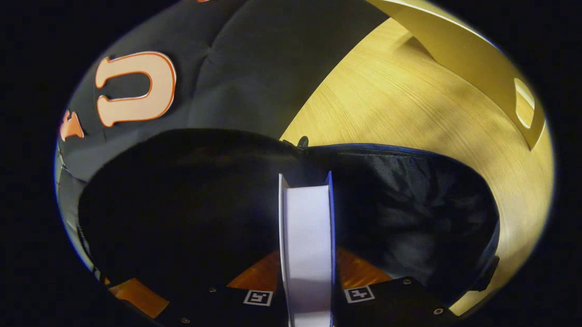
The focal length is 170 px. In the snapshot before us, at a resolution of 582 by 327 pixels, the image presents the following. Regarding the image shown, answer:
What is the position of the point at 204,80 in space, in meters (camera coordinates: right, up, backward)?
(-0.226, 0.246, -0.347)

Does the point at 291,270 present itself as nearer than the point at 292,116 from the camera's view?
Yes

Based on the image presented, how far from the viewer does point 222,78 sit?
1.176ft

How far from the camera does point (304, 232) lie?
0.112 m

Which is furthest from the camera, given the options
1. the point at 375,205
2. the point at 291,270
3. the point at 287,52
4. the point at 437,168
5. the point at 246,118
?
the point at 246,118

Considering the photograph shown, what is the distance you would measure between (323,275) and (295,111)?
0.519 m

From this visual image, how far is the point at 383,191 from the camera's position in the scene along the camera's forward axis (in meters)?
0.203

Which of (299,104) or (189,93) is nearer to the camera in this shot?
(189,93)

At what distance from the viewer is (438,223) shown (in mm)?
137

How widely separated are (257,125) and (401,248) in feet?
1.746

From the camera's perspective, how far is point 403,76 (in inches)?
8.35

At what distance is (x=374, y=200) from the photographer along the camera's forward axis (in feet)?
0.687

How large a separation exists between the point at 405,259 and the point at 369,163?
0.538 feet

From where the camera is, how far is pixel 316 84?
450mm

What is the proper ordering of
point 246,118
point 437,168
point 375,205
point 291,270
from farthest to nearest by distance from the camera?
point 246,118, point 375,205, point 437,168, point 291,270

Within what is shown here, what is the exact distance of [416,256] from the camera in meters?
0.140

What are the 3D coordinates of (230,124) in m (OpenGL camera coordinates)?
(-0.194, 0.144, -0.506)

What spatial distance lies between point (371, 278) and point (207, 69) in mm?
498

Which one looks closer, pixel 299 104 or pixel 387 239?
pixel 387 239

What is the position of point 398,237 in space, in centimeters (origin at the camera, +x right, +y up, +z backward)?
(14.3, -11.0, -17.2)

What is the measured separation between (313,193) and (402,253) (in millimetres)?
172

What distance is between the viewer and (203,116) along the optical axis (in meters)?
0.448

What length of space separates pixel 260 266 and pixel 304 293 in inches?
1.60
